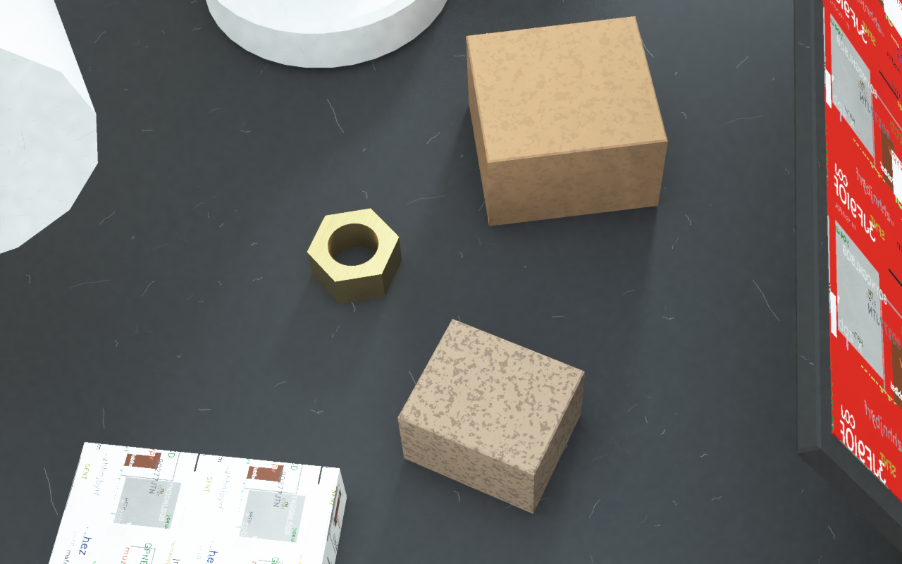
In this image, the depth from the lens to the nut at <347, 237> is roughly 672 mm.
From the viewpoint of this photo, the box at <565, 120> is 650 mm away.
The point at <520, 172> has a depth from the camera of 649 mm.
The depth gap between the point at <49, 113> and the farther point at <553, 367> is 148 mm.
